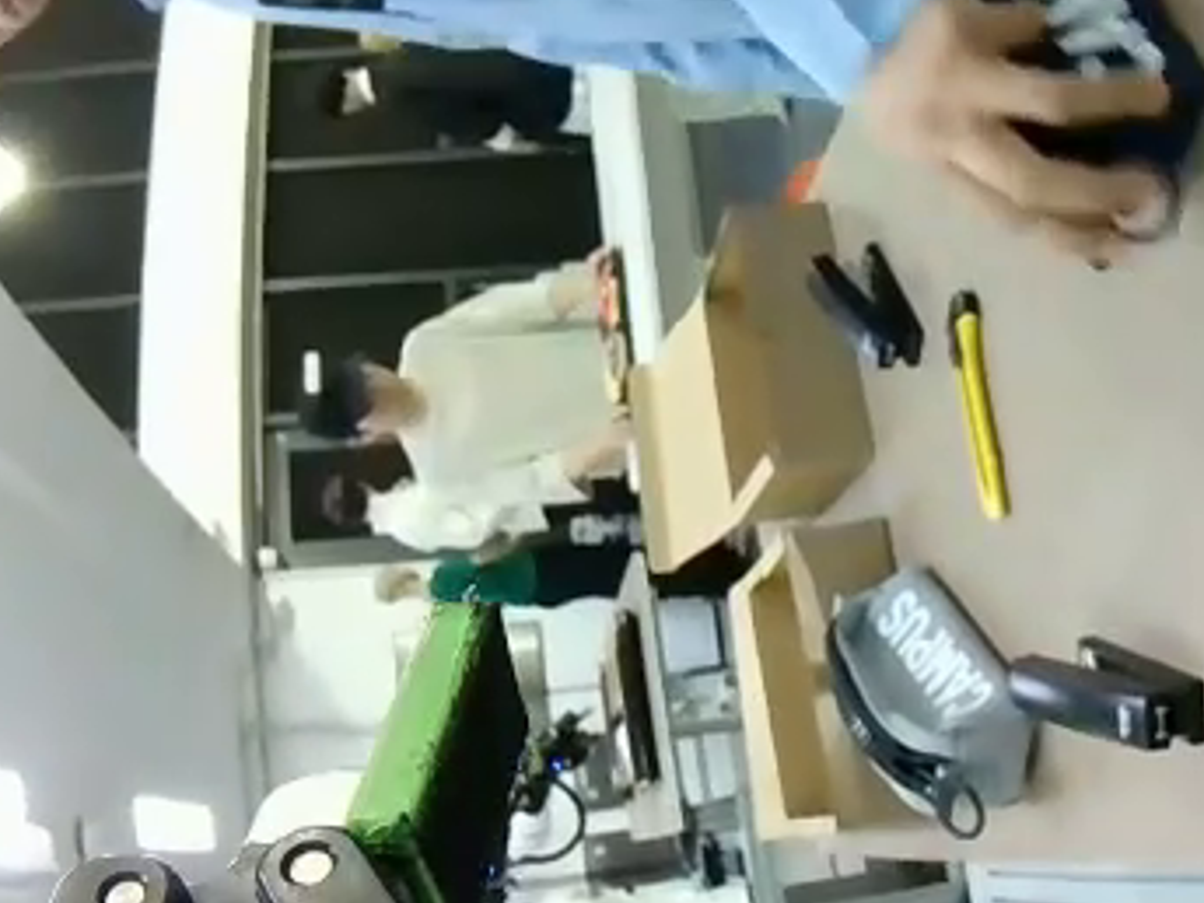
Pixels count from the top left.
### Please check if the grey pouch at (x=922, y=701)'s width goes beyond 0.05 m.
Yes.

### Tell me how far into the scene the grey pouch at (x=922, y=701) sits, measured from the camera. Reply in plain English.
The grey pouch at (x=922, y=701) appears at a camera distance of 0.788 m.

